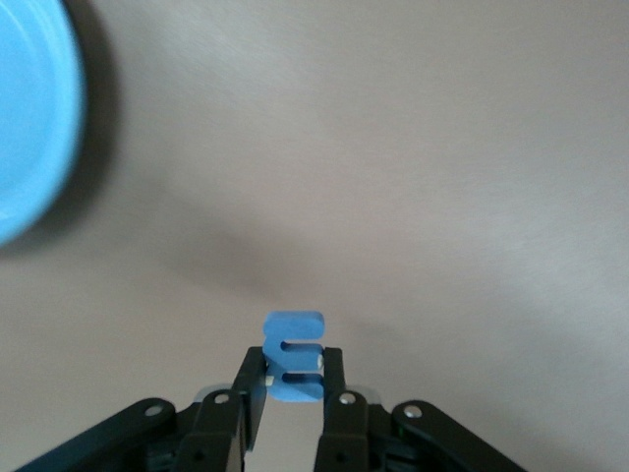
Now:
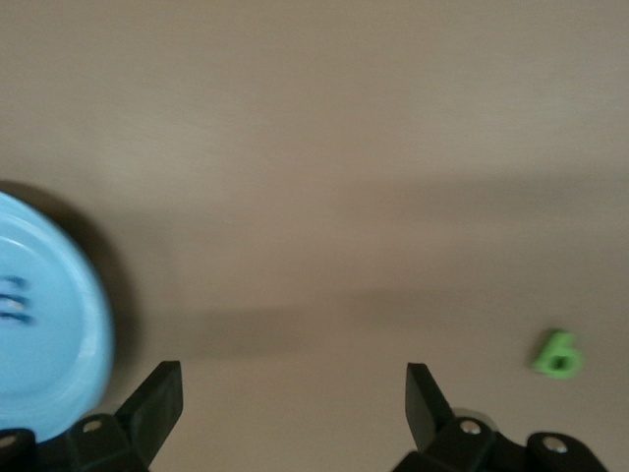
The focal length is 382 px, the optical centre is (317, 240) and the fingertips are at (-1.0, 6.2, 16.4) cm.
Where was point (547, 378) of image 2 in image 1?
out of view
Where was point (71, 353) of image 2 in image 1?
[22, 168]
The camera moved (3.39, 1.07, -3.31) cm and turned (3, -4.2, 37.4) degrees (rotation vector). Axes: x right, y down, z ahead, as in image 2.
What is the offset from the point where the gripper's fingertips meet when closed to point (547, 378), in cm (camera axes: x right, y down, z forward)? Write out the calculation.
Same point in image 1: out of view, so can't triangulate
Depth by eye: about 27.4 cm
Right of the camera: about 16.7 cm
Down from the camera: about 10.1 cm
Offset = (right, down, depth) - fingertips = (16.7, 10.1, 27.4) - (-1.0, 6.2, 16.4) = (17.7, 3.9, 11.0) cm
Would the fingertips close on that exact spot? no
